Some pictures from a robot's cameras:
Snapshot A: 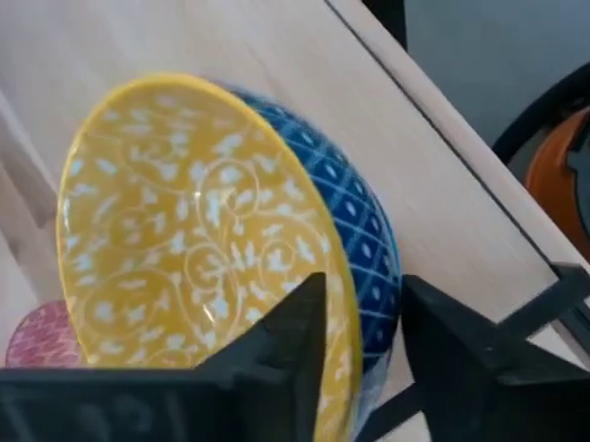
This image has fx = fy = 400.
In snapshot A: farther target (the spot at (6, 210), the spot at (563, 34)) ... The spot at (563, 34)
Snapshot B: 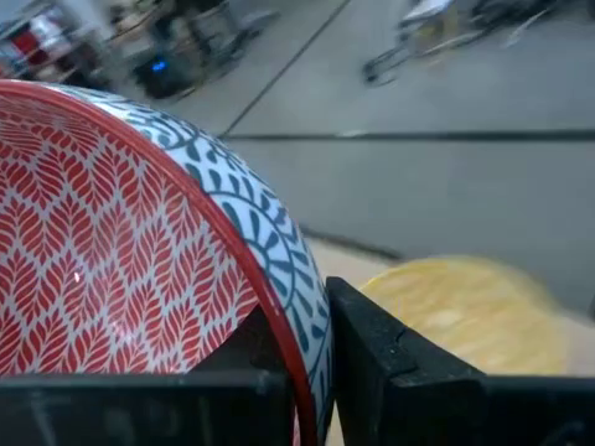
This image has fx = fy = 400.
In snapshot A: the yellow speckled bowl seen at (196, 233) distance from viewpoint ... 175 millimeters
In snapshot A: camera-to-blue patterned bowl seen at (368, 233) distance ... 101 millimeters
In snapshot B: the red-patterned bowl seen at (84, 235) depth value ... 133 millimeters
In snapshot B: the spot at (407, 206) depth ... 1799 millimeters
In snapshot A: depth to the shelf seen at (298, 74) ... 385 millimeters
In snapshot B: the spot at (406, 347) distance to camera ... 67 millimeters
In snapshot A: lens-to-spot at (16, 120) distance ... 472 millimeters
